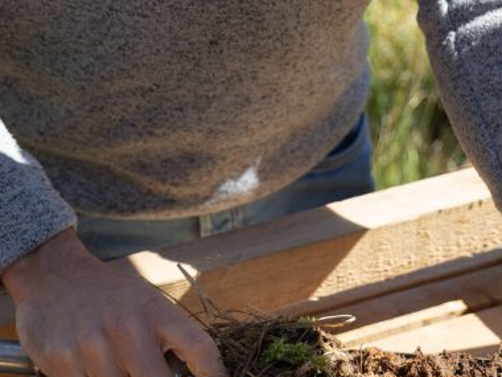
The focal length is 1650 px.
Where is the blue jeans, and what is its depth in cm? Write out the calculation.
Position in the image: (270, 207)
Edges: (90, 249), (370, 164)
Size in pixels = √((370 - 90)² + (249 - 164)²) = 293 px
Real size ≈ 29.2 cm
Distance from the camera = focal length · real size / size in pixels = 1650 · 29.2 / 293 = 164.4 cm
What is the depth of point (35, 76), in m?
1.410
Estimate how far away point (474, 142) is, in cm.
134.2
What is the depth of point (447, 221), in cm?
146.2
